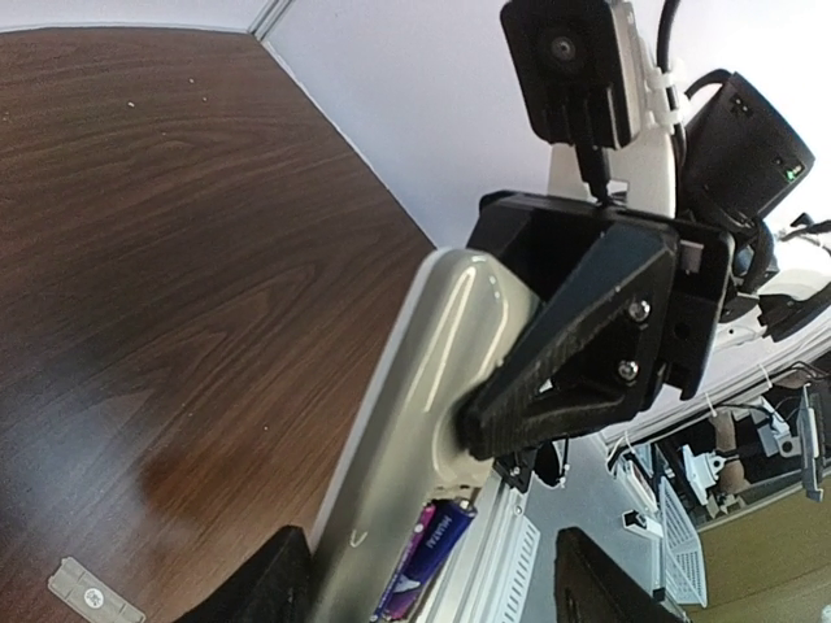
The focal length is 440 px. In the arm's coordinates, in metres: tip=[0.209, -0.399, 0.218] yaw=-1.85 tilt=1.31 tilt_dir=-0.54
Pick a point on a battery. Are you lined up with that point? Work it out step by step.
Battery: pixel (455, 515)
Where the gripper would land if it went straight down: (411, 555)
Offset right in the image ≈ 0.007 m
Offset up in the image ≈ 0.010 m
Image right, in the arm's axes = (cos(yaw), sin(yaw)) = (cos(-1.85), sin(-1.85)) = (-0.276, -0.961)
Image up, in the arm's axes = (-sin(yaw), cos(yaw)) = (0.961, -0.276)
Move = offset right × image right + offset up × image up = 0.007 × (-0.276, -0.961) + 0.010 × (0.961, -0.276) = (0.008, -0.009) m
Goal = tip + move = (0.209, -0.399) + (0.008, -0.009) = (0.217, -0.408) m
Distance to move = √(0.008² + (-0.009)²) = 0.012 m
Lined up (within 0.02 m)? 0.012 < 0.02, so yes
